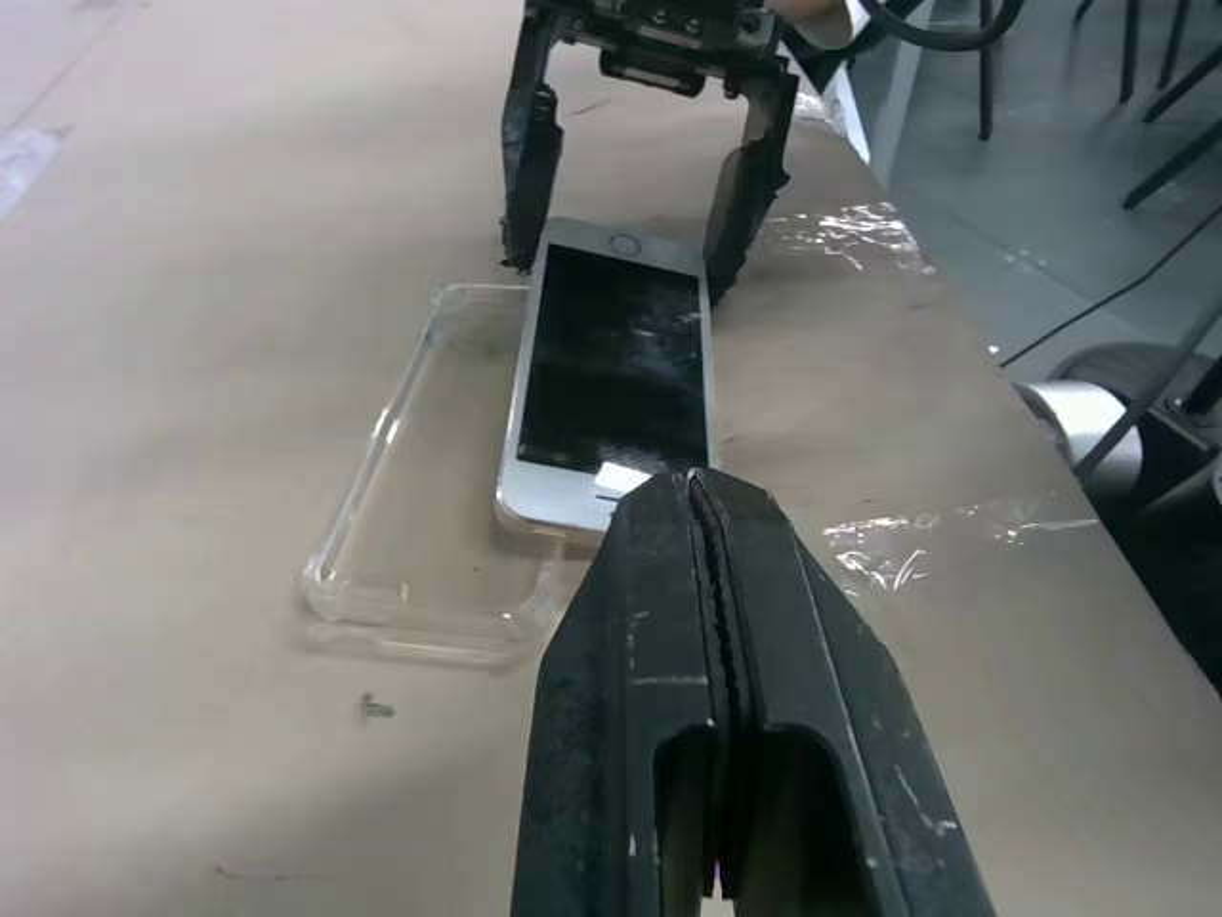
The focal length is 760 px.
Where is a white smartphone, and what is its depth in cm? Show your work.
Position in the image: (613, 383)
Edge pixels: (518, 369), (712, 402)
Size in the image = √((712 - 518)² + (402 - 369)²) = 197 px
True size ≈ 5.2 cm
Distance from the camera = focal length · true size / size in the image = 760 · 5.2 / 197 = 20.1 cm
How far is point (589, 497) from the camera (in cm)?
17.7
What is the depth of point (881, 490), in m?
0.190
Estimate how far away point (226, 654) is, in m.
0.165
